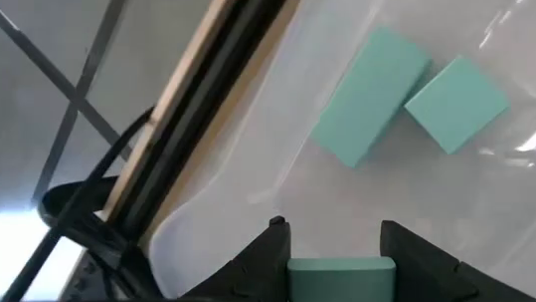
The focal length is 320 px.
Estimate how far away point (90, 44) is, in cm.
133.2
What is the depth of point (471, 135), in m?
0.134
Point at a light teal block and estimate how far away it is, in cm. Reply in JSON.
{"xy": [459, 101], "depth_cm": 13.4}
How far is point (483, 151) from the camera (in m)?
0.161
